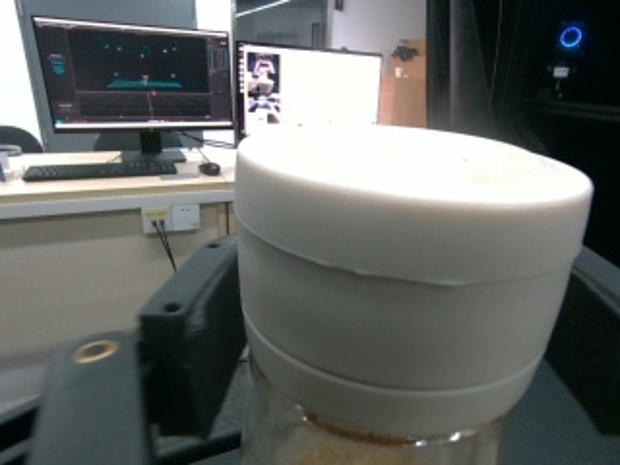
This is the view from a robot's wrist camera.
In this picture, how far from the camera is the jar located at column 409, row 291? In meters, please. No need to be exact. 0.06 meters.
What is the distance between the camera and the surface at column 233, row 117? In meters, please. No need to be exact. That's 1.69 meters.
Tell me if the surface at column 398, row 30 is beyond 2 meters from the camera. yes
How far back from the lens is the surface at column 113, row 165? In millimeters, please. Roughly 1495 millimeters.
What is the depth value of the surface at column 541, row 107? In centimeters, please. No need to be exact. About 128 centimeters from the camera.
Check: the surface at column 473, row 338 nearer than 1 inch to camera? no
